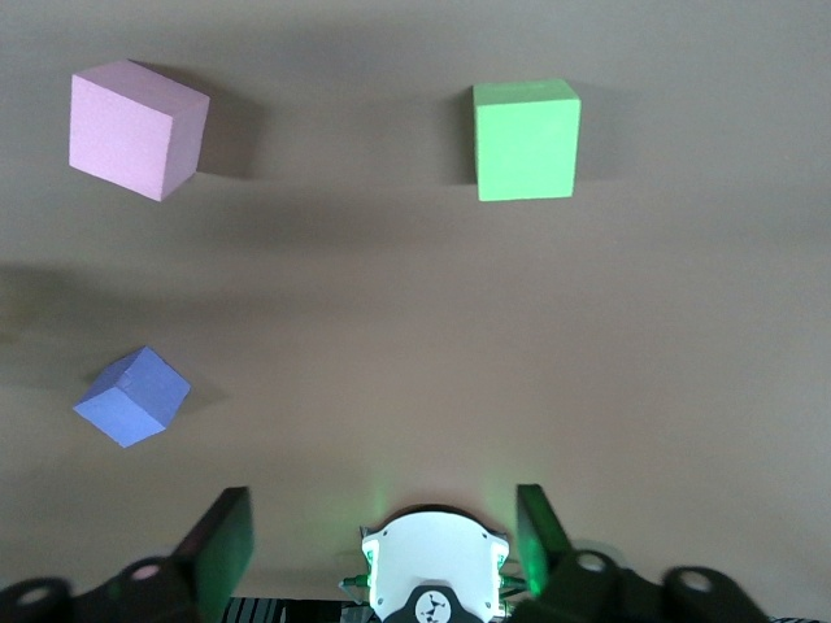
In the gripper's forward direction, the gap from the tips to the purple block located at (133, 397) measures 11.2 in.
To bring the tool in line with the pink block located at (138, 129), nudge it left.
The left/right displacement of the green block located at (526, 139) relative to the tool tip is 3.1 in to the right.
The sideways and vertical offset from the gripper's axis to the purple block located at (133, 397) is 9.6 in to the left and 1.9 in down.
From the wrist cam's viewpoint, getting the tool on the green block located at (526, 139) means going up.
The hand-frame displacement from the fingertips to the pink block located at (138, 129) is 6.3 in to the left, 6.1 in up and 6.5 in forward.
